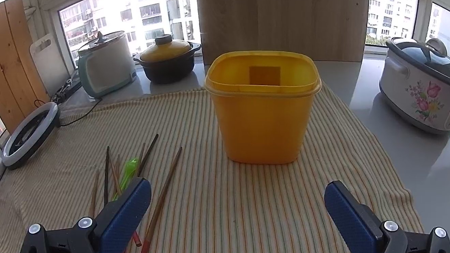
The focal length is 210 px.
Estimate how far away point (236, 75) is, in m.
0.33
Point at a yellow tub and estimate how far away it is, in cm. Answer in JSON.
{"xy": [264, 108], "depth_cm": 24.0}
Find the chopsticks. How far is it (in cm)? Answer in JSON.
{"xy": [161, 200], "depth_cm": 27.2}
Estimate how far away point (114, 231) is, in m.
0.06
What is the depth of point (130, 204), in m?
0.08
